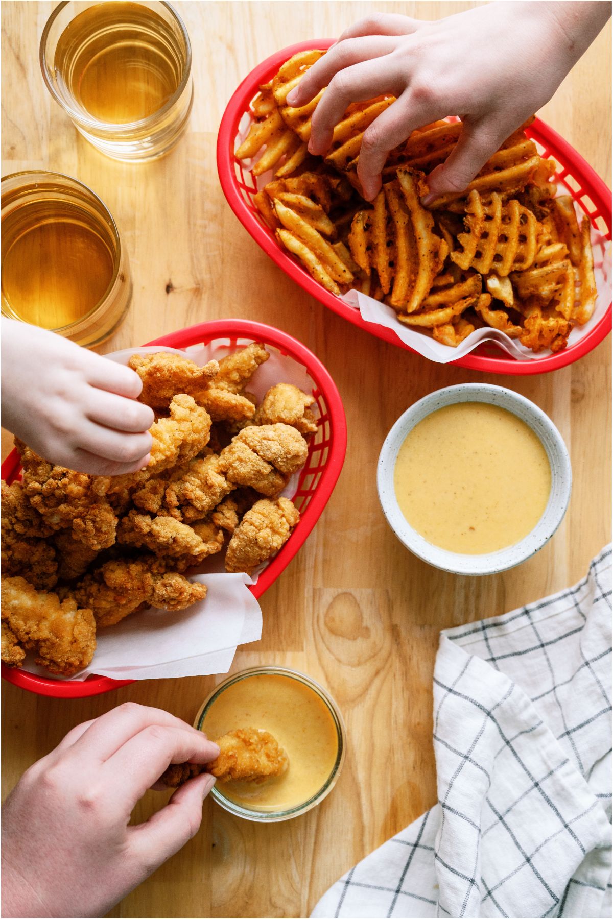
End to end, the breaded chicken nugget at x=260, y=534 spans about 53mm.
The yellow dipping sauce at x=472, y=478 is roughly 91mm across.
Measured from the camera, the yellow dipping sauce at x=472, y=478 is 654mm away.
